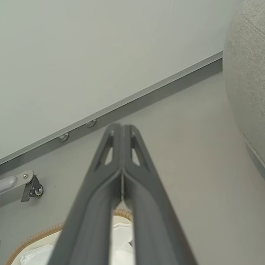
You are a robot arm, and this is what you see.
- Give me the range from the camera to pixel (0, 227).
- ~77.1 centimeters
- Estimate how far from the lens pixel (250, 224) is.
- ~49.0 centimeters
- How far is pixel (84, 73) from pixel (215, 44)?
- ~34.7 centimeters
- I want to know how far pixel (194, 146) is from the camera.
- ~64.1 centimeters
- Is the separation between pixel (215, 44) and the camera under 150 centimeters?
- Yes
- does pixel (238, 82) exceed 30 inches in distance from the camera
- No
